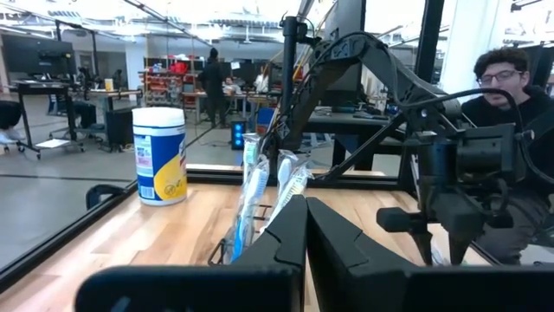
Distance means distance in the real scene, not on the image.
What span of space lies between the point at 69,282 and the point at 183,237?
0.611 ft

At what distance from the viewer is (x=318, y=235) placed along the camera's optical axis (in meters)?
0.083

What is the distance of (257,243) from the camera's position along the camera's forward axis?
2.67 inches

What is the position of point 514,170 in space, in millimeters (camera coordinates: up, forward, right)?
(-15, 357, 302)

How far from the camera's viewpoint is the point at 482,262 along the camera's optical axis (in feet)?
1.722

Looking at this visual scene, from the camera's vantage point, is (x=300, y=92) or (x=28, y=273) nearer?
(x=28, y=273)

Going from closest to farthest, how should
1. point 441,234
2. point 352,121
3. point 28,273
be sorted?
point 28,273, point 441,234, point 352,121

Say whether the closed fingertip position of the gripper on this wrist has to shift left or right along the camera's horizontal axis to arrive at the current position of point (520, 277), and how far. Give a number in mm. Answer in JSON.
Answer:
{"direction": "right", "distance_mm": 21}

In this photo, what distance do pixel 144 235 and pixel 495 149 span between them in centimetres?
60.3

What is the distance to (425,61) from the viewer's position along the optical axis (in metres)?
0.751

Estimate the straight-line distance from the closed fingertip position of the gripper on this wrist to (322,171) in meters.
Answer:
0.892

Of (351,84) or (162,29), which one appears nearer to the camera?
(351,84)

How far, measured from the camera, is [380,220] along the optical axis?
0.485 metres

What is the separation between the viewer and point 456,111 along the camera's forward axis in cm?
41.9

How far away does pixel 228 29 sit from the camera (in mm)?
5156

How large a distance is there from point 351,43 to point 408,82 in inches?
5.46

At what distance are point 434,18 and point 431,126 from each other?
47.5 cm

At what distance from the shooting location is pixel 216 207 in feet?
2.260

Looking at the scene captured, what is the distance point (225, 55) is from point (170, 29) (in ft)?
3.514

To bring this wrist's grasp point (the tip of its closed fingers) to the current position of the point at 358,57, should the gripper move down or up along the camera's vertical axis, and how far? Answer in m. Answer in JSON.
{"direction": "up", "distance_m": 0.207}

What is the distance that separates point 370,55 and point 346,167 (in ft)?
1.330

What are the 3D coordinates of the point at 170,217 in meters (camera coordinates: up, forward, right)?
(-0.131, 0.629, -0.244)

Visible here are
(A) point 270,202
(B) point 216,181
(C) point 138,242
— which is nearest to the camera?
(C) point 138,242

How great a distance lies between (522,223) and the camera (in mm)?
1261

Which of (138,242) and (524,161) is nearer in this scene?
(524,161)

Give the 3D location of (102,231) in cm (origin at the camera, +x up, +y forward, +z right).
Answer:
(-14.3, 54.7, -34.8)

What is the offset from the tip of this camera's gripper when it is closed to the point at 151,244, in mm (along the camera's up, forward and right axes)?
(-141, 410, -250)
